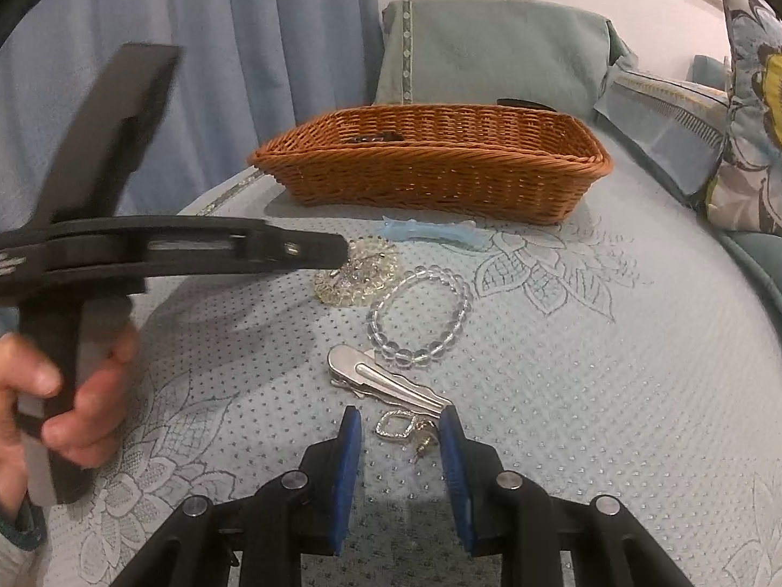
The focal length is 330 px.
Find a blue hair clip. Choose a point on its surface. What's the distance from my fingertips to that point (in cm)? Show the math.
Where the fingertips would meet: at (404, 429), depth ≈ 12.9 cm
Blue hair clip: at (430, 231), depth ≈ 20.7 cm
Ahead = object depth - fingertip depth = 20.7 - 12.9 = 7.8 cm
Right of the fingertips ≈ 1.8 cm
Down from the fingertips ≈ -10.6 cm
Distance = sqrt(ahead^2 + right^2 + down^2) = sqrt(7.8^2 + 1.8^2 + (-10.6)^2) = 13.3 cm
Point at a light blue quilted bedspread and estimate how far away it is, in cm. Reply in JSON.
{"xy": [619, 393], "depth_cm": 12.6}
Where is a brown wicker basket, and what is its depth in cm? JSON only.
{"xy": [436, 166], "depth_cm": 20.0}
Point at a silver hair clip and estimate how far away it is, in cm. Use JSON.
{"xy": [387, 384], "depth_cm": 13.4}
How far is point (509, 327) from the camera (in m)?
0.158
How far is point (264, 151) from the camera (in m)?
0.244
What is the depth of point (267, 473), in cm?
11.8
